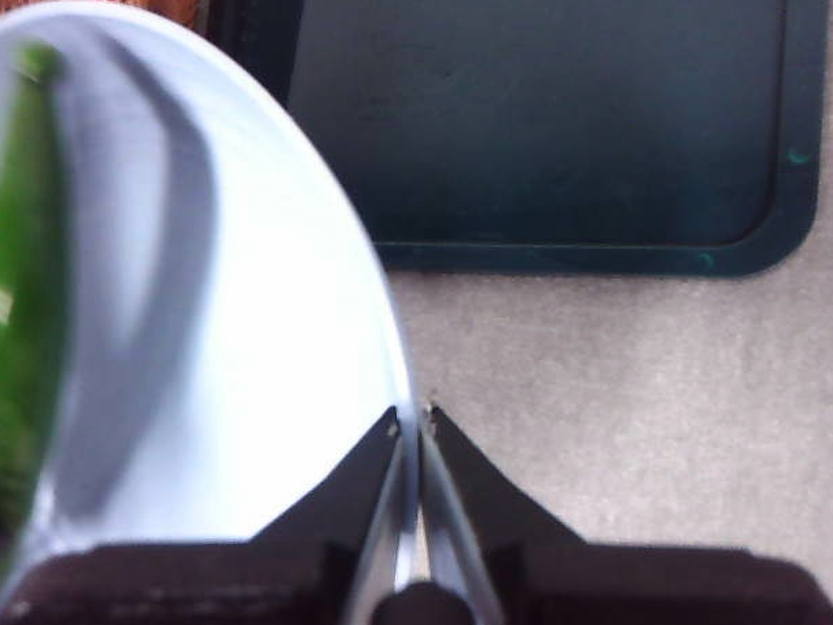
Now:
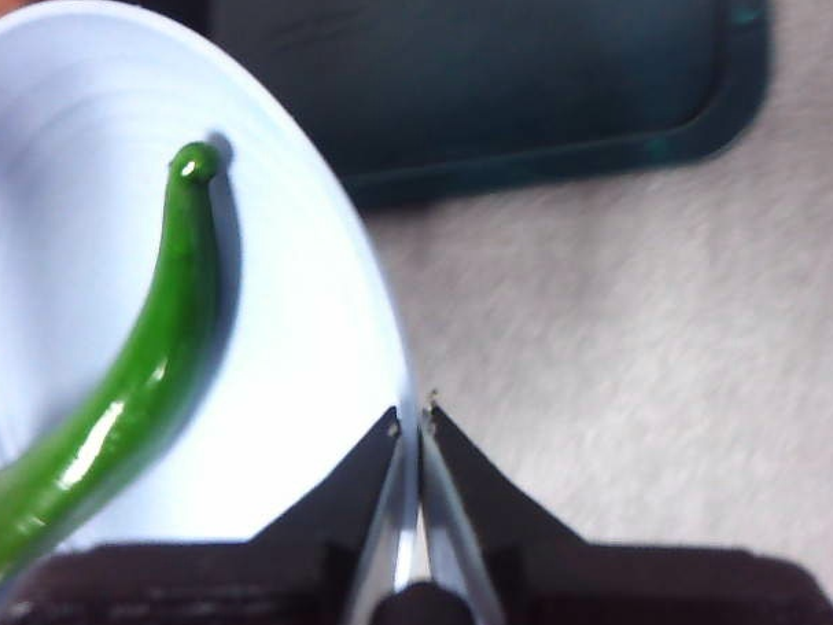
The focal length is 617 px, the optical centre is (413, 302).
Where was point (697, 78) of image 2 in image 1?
[749, 204]
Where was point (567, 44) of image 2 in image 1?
[632, 155]
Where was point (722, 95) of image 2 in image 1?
[770, 222]
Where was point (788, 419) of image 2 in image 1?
[801, 526]
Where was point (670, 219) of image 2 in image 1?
[710, 324]
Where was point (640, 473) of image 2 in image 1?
hidden
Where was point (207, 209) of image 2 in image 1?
hidden
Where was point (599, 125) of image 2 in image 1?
[654, 231]
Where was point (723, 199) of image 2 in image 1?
[761, 314]
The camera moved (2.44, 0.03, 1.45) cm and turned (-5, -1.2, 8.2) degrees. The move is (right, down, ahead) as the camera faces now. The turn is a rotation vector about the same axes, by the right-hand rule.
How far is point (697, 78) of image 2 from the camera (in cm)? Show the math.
In image 1: (749, 204)
Lens distortion: small
With the camera's turn undone = (749, 204) rotated by (5, 1.2, -8.2) degrees = (751, 97)
Parallax in x = 751 - 697 = 54 px
Pixels from centre = 751 - 413 = 338 px
Depth = (focal length · move right - pixels from centre · move ahead) / parallax = (617 · 2.44 - 338 · 1.45) / 54 = (1505.48 - 490.1) / 54 = 1015.38 / 54 = 18.8 cm
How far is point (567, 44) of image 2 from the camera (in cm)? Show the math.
In image 1: (632, 155)
Lens distortion: small
With the camera's turn undone = (632, 155) rotated by (5, 1.2, -8.2) degrees = (625, 63)
Parallax in x = 625 - 567 = 58 px
Pixels from centre = 625 - 413 = 212 px
Depth = (focal length · move right - pixels from centre · move ahead) / parallax = (617 · 2.44 - 212 · 1.45) / 58 = (1505.48 - 307.4) / 58 = 1198.08 / 58 = 20.7 cm
